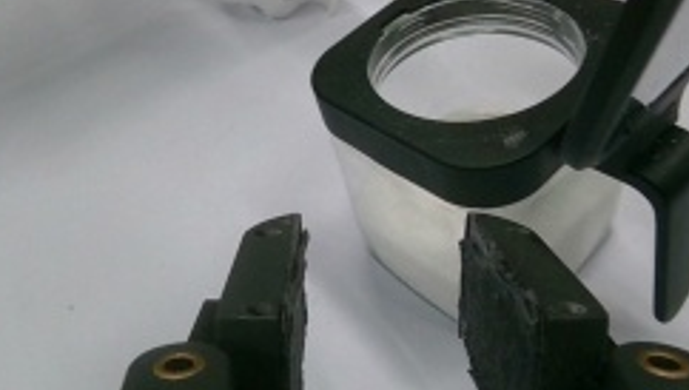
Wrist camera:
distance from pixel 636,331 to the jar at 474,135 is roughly 9.4 centimetres
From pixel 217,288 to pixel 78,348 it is 5.8 centimetres.
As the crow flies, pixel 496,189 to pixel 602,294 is 8.3 centimetres.
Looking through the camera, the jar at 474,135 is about 14.5 centimetres away.
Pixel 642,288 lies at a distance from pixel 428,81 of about 9.6 centimetres.
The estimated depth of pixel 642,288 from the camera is 19.9 centimetres.
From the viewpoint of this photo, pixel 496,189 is 14.3 centimetres away.
